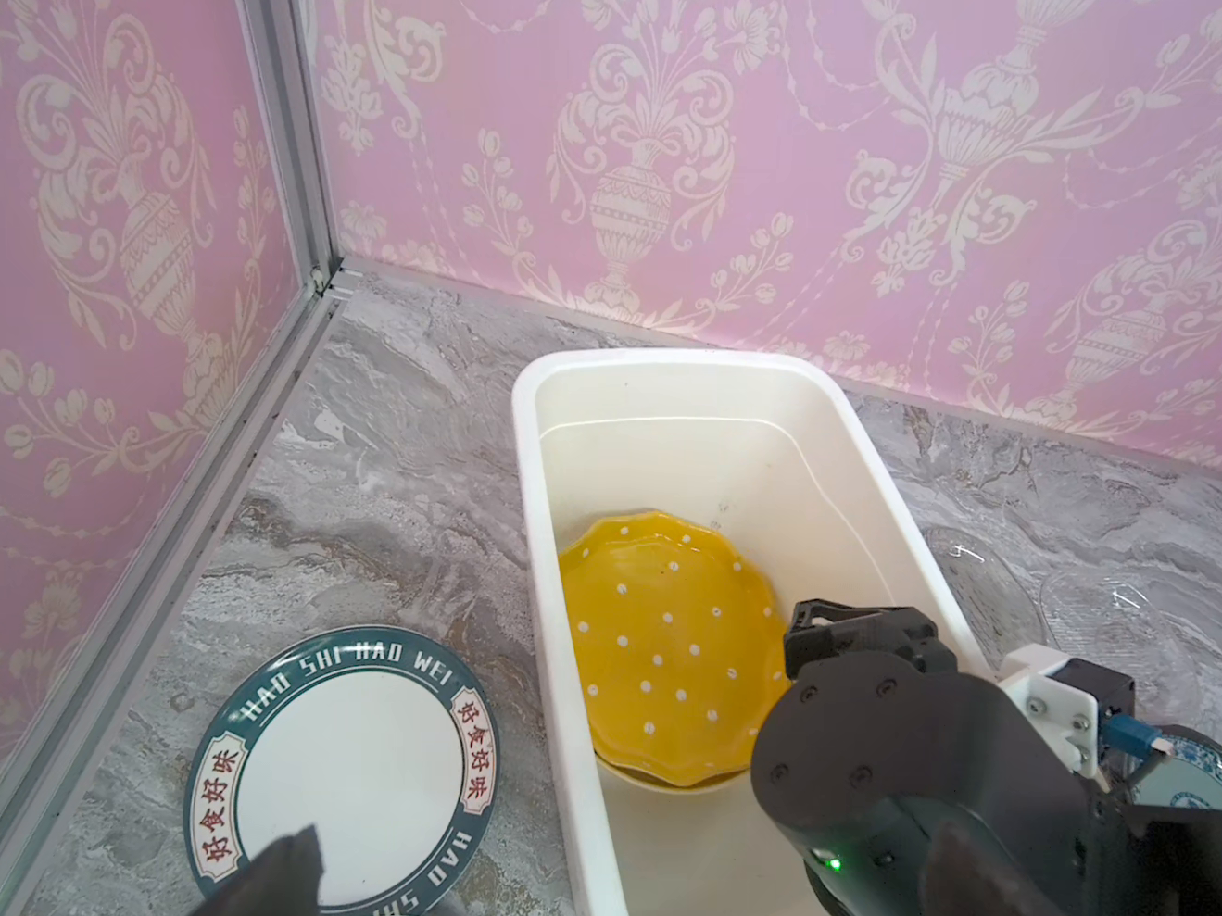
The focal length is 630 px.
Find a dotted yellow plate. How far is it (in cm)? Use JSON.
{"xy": [673, 619], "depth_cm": 47.9}
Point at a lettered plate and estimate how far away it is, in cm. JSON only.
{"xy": [353, 742], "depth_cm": 41.2}
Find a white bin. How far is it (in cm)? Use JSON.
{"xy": [724, 437], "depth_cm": 47.2}
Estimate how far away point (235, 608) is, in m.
0.448
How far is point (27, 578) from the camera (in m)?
0.398
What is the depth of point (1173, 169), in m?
0.557
